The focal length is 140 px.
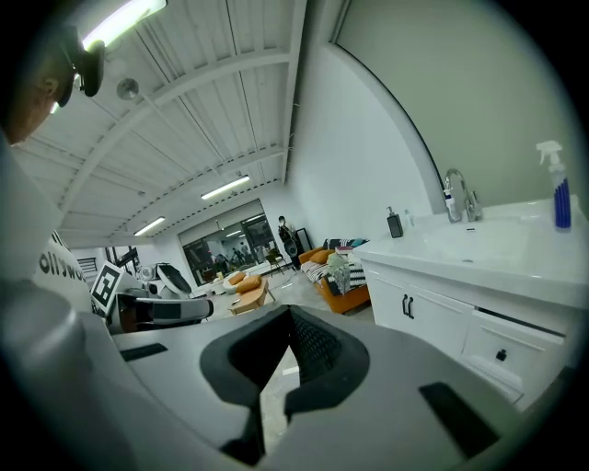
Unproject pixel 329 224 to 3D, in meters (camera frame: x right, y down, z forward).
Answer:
(0.638, -0.213, 2.309)

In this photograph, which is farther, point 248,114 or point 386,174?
point 248,114

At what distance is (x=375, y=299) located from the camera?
2.506ft

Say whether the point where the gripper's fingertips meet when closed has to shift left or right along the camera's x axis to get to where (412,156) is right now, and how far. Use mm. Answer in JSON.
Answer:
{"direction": "right", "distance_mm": 730}

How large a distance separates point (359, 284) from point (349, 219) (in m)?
0.839

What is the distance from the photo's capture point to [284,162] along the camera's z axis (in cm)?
307.7

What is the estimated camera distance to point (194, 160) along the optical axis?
2.032 metres

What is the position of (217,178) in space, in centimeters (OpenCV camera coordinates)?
(-159.7, -125.6, 264.5)

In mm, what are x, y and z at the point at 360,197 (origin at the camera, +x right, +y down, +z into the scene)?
(679, -393, 1283)

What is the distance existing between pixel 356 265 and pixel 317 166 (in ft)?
5.031

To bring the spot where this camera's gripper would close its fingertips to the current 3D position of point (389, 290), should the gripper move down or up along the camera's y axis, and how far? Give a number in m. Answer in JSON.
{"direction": "down", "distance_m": 0.221}

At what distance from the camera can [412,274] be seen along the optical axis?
1.390 feet

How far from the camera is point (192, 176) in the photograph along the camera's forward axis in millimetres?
2414

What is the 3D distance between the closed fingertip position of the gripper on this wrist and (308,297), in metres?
2.177

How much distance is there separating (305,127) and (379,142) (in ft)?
4.594

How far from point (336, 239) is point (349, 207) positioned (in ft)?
2.561

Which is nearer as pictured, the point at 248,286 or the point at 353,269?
the point at 353,269

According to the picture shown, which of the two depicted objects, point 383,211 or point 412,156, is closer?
point 412,156

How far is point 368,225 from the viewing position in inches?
51.75

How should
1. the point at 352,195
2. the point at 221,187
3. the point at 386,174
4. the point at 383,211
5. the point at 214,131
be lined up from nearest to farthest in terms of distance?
the point at 386,174 → the point at 383,211 → the point at 352,195 → the point at 214,131 → the point at 221,187

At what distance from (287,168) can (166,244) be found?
452.4 cm

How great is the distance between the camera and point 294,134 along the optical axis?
2.190m

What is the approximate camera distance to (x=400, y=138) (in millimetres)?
622

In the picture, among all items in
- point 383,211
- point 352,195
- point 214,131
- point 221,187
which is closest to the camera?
point 383,211

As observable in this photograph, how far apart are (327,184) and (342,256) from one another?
3.465 ft

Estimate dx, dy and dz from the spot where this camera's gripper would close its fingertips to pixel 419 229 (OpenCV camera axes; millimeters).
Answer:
(747, -94, 540)

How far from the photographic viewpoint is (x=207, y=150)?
6.454ft
